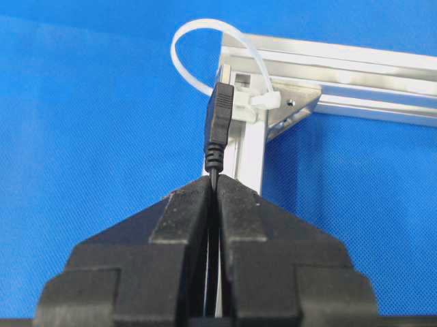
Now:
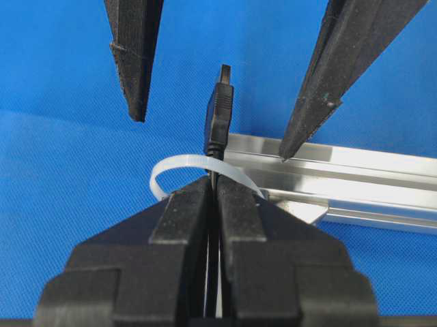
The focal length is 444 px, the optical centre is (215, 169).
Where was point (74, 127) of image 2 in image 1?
[100, 37]
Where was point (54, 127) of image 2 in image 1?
[83, 36]
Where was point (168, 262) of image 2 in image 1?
on the gripper
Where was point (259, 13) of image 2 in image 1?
out of view
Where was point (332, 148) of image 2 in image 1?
[325, 45]
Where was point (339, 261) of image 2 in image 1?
on the gripper
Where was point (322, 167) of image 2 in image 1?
[316, 60]
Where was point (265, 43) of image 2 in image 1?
out of view
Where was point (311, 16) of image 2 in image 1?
out of view
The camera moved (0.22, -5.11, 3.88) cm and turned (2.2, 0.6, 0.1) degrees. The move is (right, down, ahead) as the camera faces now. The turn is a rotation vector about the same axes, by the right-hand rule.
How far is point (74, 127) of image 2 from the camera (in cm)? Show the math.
Match in image 1: (100, 37)
Lens distortion: small
With the camera's turn undone = (100, 37) rotated by (-2.2, -0.6, -0.1) degrees = (96, 55)
Shift in y = 55 − 127 = -72 px
Pixels from centre = 55 − 169 = -114 px
Depth = (focal length × move down − pixels from centre × move ahead) / shift = (444 × (-5.11) − (-114) × 3.88) / (-72) = (-2268.84 − (-442.32)) / (-72) = -1826.52 / (-72) = 25.4 cm
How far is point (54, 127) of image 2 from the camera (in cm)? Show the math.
Match in image 1: (83, 36)
Lens distortion: small
With the camera's turn undone = (83, 36) rotated by (-2.2, -0.6, -0.1) degrees = (79, 54)
Shift in y = 54 − 127 = -73 px
Pixels from centre = 54 − 169 = -115 px
Depth = (focal length × move down − pixels from centre × move ahead) / shift = (444 × (-5.11) − (-115) × 3.88) / (-73) = (-2268.84 − (-446.2)) / (-73) = -1822.64 / (-73) = 25.0 cm
